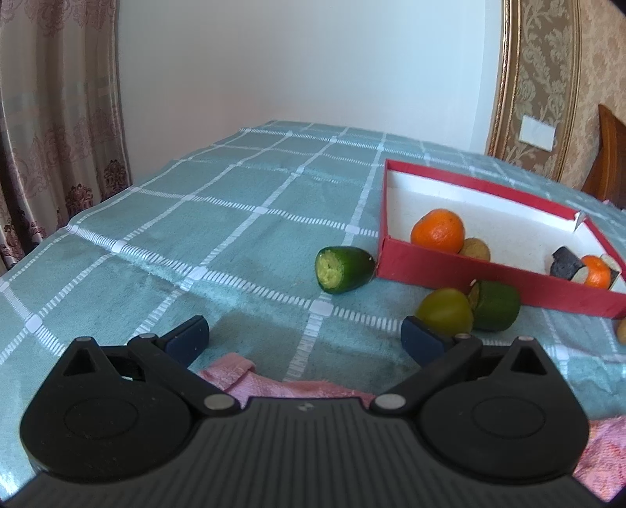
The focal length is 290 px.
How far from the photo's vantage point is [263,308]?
17.3 cm

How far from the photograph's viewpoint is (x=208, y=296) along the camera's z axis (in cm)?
18.0

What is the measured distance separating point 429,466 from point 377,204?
0.284 metres

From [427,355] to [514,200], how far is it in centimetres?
31.3

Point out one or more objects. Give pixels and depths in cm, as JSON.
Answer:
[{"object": "tray", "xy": [461, 269], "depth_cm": 17.4}, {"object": "yellow-green fruit", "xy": [444, 311], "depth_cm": 14.0}, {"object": "teal checked cloth", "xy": [235, 218], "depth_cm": 26.5}, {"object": "pink towel", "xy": [274, 385], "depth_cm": 11.5}]

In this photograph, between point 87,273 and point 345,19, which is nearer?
point 87,273

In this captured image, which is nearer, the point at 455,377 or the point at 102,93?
the point at 455,377

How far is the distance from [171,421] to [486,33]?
1.099 metres

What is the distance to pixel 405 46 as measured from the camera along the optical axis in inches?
26.74

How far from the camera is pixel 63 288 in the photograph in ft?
0.542

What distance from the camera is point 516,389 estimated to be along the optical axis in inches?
2.13

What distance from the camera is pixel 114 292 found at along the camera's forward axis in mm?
171

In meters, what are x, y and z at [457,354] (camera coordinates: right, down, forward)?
(0.049, 0.034, 0.080)

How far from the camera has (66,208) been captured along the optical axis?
2.212 feet

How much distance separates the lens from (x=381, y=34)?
0.666 m

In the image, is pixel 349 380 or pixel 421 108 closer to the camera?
pixel 349 380

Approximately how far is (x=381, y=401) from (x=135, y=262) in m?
0.207

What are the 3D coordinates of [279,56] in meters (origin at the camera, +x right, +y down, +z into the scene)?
(-0.076, -0.562, 0.719)
